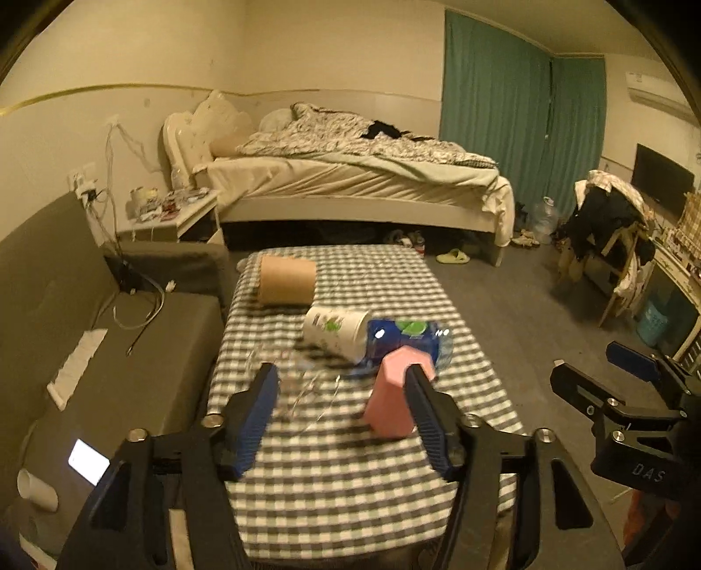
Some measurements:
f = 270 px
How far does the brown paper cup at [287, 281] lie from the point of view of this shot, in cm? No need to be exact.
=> The camera is 41cm from the brown paper cup at [287, 281].
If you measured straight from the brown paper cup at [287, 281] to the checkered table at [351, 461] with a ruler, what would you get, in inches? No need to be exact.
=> Roughly 11in in a straight line.
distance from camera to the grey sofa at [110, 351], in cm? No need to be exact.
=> Maybe 57cm.
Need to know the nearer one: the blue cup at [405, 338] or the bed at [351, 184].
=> the blue cup
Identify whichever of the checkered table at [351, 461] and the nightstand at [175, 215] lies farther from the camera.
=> I think the nightstand.
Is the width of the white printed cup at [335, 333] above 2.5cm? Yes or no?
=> Yes
